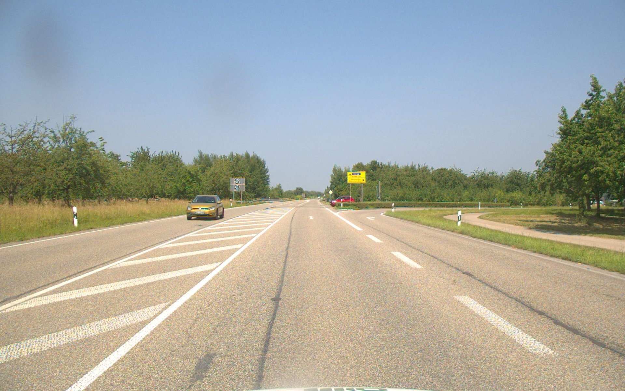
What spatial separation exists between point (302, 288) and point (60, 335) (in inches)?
154

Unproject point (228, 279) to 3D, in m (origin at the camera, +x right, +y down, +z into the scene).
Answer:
(-1.58, 1.48, 9.34)

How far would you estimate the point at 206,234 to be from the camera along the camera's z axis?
765 inches

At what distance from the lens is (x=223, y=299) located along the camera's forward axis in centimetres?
761

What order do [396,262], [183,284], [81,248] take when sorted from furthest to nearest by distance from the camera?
[81,248]
[396,262]
[183,284]

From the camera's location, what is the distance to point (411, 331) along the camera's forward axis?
5915 millimetres

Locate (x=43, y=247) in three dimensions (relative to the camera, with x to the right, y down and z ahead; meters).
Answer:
(-7.68, 1.48, 14.71)

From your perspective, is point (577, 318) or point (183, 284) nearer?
point (577, 318)

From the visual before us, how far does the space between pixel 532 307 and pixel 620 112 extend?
23.6 meters

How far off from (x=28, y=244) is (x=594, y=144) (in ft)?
83.2

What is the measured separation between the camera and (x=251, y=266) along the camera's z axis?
11087 millimetres

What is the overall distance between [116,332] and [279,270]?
16.4 feet

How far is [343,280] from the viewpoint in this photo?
31.0 ft

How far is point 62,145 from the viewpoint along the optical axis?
43.0 meters

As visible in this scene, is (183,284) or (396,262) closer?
(183,284)

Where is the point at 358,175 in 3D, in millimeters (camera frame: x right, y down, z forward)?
(4982, -1912, 63667)

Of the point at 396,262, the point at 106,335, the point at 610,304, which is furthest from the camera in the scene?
the point at 396,262

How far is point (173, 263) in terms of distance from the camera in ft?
37.2

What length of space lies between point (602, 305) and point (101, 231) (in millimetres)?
18776

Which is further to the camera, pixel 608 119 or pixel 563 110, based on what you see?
pixel 563 110

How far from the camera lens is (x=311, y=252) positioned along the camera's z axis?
1379 centimetres

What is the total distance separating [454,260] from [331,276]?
4.07 meters

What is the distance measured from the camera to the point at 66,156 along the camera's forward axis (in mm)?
41940
